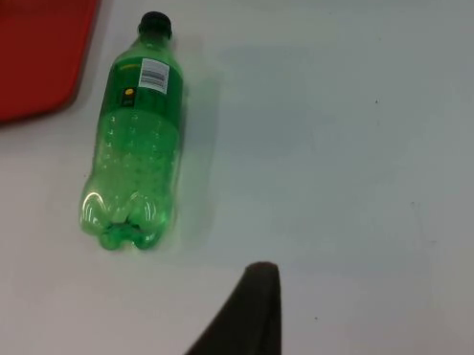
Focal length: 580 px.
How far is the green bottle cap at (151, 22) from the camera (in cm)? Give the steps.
True size ≈ 2.8 cm
Endpoints: (141, 21), (170, 25)
Apparent size = √((170 − 141)² + (25 − 21)²) = 29 px
Distance = focal length × true size ÷ apparent size = 580 × 2.8 ÷ 29 = 56.0 cm
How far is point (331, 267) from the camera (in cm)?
42.9
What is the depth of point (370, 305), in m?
0.41
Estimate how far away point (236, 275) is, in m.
0.43
